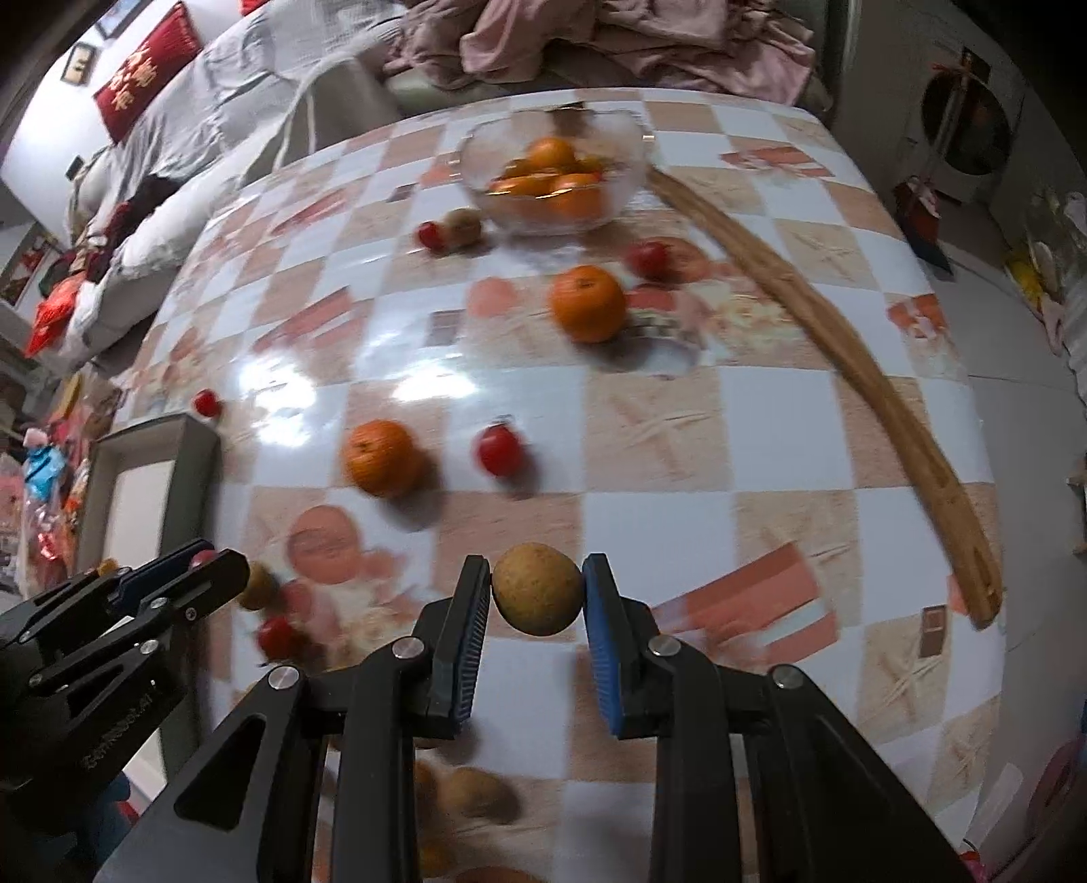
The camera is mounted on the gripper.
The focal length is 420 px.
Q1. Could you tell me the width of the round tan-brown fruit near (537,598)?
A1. 0.026 m

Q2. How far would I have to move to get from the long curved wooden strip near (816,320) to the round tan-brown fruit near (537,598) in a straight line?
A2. 0.194 m

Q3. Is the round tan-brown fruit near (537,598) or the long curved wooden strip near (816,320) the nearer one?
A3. the round tan-brown fruit

